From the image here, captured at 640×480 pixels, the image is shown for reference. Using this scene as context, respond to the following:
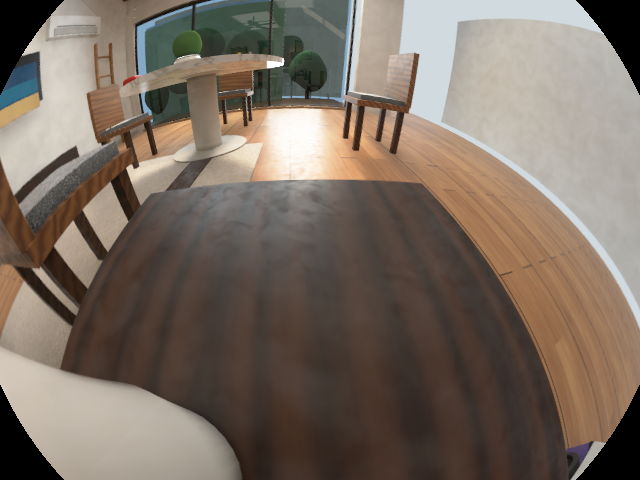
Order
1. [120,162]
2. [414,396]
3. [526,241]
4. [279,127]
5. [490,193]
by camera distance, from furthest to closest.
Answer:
[279,127]
[490,193]
[526,241]
[120,162]
[414,396]

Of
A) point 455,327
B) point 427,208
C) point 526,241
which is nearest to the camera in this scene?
point 455,327

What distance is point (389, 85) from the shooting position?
1.570 m

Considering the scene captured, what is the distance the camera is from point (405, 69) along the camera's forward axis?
1.251m

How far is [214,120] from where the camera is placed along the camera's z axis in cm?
143.6

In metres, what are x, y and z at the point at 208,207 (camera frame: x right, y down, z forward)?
(-0.152, -0.044, 0.258)

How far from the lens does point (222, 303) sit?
15.9cm

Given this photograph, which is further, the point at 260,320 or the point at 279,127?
the point at 279,127

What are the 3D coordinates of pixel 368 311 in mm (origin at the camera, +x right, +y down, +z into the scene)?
(40, 58, 163)

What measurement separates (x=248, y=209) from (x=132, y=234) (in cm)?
17.5

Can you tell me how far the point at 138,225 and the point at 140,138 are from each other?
4.284 metres

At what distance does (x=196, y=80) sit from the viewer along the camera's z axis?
111.8 centimetres

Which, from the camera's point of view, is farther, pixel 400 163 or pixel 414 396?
pixel 400 163

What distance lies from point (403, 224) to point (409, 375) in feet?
0.594

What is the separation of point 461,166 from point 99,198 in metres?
3.406

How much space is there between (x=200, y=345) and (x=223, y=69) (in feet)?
6.246

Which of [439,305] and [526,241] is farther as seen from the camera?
[526,241]

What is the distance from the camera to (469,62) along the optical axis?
3210 mm

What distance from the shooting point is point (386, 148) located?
1.836 metres

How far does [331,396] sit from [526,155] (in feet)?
17.243

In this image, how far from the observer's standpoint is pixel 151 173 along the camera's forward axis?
1274 millimetres

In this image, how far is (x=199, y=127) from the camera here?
139.6 cm

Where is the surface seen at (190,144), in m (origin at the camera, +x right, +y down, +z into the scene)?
(-1.330, -0.981, 1.736)
